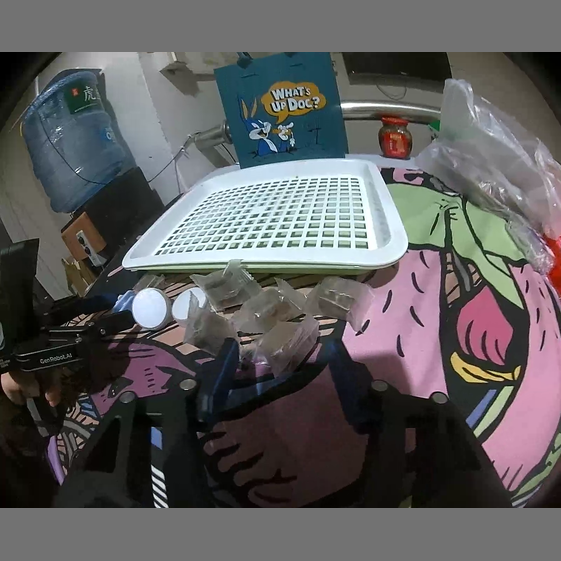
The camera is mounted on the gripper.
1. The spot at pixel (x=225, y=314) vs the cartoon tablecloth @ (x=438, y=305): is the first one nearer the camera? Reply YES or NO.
NO.
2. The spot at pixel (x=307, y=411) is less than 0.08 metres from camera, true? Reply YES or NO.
NO.
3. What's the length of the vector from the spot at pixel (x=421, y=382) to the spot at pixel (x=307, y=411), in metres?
0.072
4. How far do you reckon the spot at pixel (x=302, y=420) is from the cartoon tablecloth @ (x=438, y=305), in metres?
0.127
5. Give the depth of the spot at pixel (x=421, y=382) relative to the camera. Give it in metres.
0.100
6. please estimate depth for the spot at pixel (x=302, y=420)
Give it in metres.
0.106
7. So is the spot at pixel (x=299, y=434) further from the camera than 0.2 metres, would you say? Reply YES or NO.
NO.
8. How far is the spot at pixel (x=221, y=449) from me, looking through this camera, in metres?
0.099
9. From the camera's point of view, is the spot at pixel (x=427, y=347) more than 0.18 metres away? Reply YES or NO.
NO.
